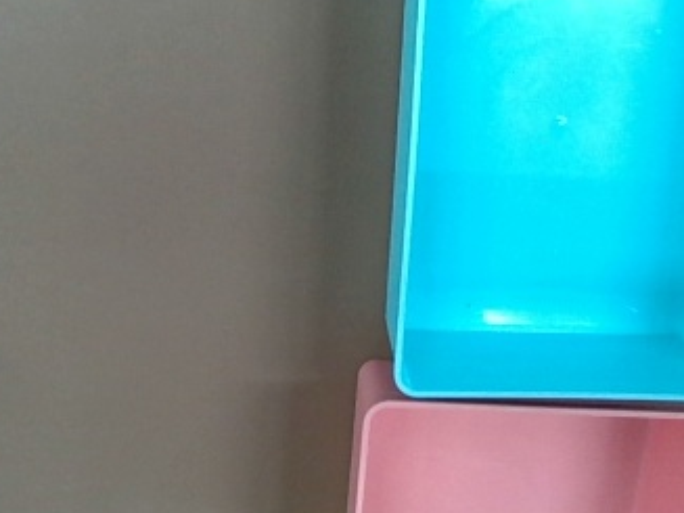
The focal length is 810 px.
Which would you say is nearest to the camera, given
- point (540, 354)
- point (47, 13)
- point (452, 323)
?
point (47, 13)

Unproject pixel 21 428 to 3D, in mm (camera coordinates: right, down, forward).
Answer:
(-234, 125, 573)

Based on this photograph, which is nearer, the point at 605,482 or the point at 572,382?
the point at 572,382

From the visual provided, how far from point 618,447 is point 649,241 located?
0.511ft

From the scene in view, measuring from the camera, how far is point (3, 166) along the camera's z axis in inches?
20.88

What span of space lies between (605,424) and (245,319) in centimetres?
27.7

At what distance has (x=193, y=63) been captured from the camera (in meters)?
0.529

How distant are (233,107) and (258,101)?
1.7 centimetres

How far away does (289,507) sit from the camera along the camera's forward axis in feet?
1.999

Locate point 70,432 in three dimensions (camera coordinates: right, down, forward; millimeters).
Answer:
(-199, 129, 578)

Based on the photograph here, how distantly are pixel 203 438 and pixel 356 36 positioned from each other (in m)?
0.305

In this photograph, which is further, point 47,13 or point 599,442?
point 599,442

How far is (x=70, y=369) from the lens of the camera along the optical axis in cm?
56.7

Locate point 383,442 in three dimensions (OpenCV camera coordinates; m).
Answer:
(0.029, 0.136, 0.599)

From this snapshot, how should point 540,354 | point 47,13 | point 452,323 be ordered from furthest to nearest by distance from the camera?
point 452,323 → point 540,354 → point 47,13

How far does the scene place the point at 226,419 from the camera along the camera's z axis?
0.588 m

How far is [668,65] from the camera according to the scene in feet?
1.840

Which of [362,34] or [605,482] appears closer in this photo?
[362,34]

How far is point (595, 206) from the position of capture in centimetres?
57.8

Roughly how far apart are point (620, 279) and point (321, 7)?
0.284 metres

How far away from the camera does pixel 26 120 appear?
20.68 inches

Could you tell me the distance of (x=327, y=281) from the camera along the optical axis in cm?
57.2

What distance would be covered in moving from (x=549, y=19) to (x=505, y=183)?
11.1cm
